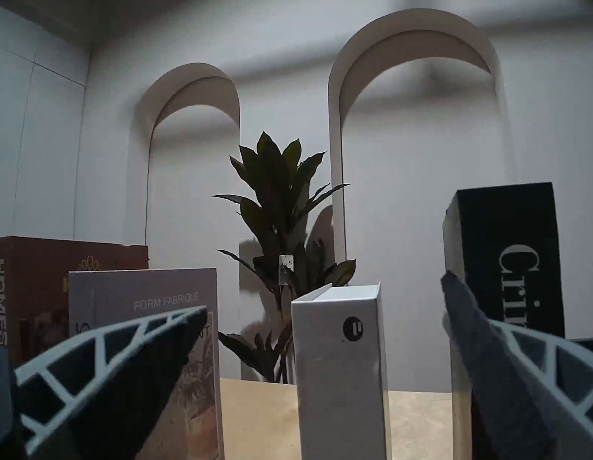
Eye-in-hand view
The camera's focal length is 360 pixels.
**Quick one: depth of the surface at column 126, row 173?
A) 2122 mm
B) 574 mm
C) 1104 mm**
A)

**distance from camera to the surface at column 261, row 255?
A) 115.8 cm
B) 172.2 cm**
B)

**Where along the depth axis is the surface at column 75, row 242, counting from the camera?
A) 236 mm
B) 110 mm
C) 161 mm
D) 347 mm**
D)

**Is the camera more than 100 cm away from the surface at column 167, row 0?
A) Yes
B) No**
A)

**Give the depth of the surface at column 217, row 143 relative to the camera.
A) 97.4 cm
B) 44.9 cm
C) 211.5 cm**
C)

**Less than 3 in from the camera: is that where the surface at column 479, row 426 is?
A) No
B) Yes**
A)

